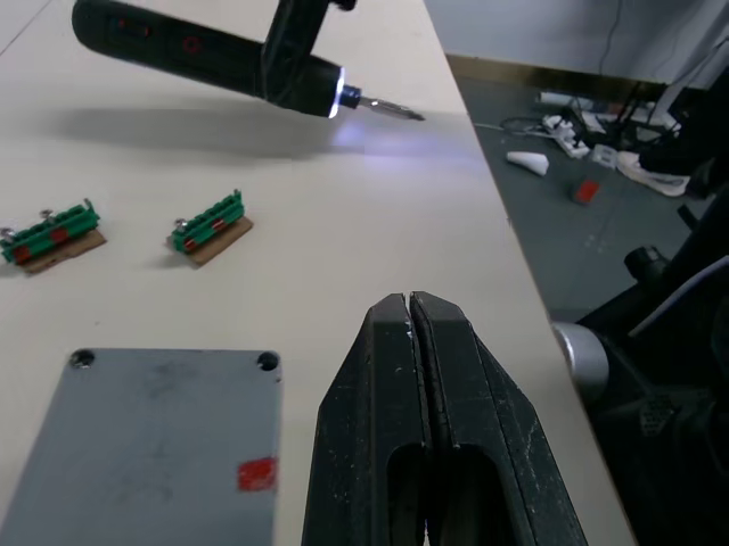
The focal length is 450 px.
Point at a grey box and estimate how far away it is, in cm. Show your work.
Position in the image: (149, 444)
Opposite edges: (33, 447), (279, 447)
Apparent size = 279 - 33 = 246 px
Physical size: about 6.9 cm
Depth = focal length * physical size / apparent size = 450 * 6.9 / 246 = 12.6 cm
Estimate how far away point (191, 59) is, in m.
0.29
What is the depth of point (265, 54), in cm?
28.5
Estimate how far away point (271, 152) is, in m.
0.31
